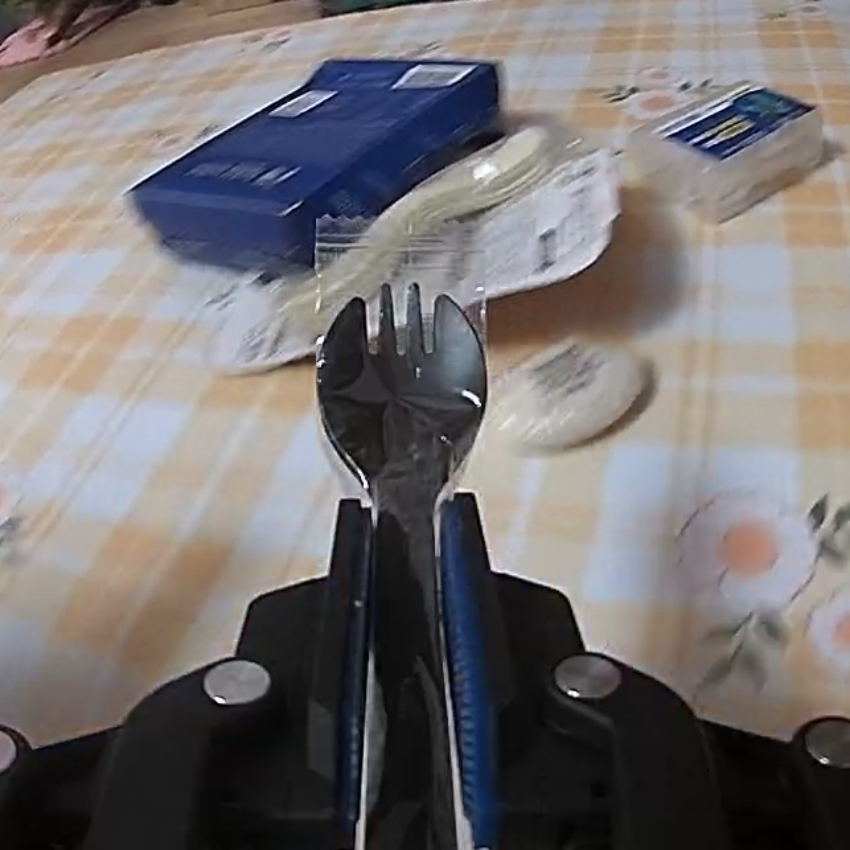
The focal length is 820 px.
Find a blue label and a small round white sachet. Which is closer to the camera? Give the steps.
Blue label: at (748, 119), depth ≈ 31.6 cm
Small round white sachet: at (573, 387), depth ≈ 24.2 cm
Depths: 24.2 < 31.6
Answer: small round white sachet
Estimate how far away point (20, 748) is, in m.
0.064
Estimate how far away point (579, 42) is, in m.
0.495
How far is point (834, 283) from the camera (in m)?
0.268
